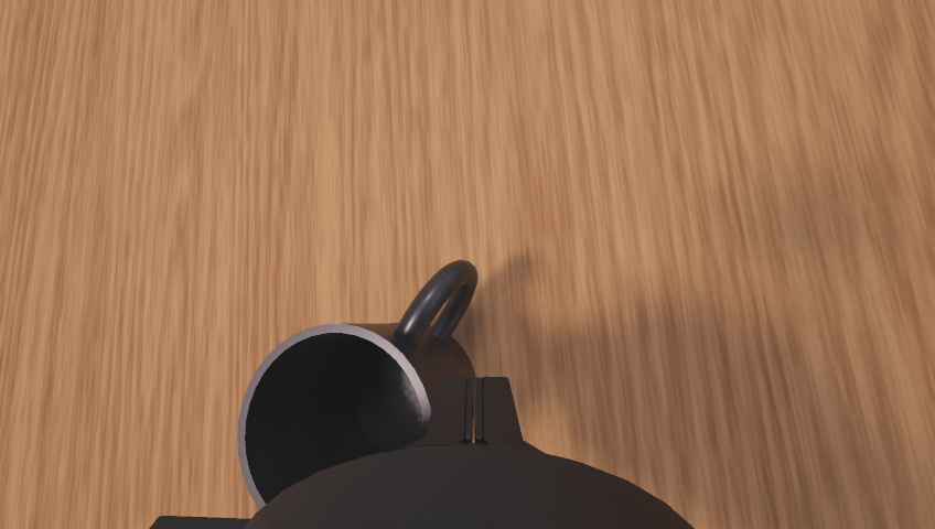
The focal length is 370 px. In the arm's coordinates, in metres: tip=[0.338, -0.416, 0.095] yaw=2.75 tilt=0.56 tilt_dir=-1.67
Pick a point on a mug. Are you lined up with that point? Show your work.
Mug: at (352, 388)
Where the gripper would land: (500, 369)
Gap right in the image ≈ -0.078 m
Gap up in the image ≈ -0.014 m
Image right, in the arm's axes = (cos(yaw), sin(yaw)) = (cos(2.75), sin(2.75)) = (-0.924, 0.382)
Image up, in the arm's axes = (-sin(yaw), cos(yaw)) = (-0.382, -0.924)
Move = gap right · image right + gap up · image up = -0.078 · (-0.924, 0.382) + (-0.014) · (-0.382, -0.924) = (0.077, -0.017) m
Target = tip + move = (0.338, -0.416) + (0.077, -0.017) = (0.415, -0.433) m
Distance to move = √(0.077² + (-0.017)²) = 0.079 m
Lined up (within 0.02 m)? 0.079 ≥ 0.02, so no
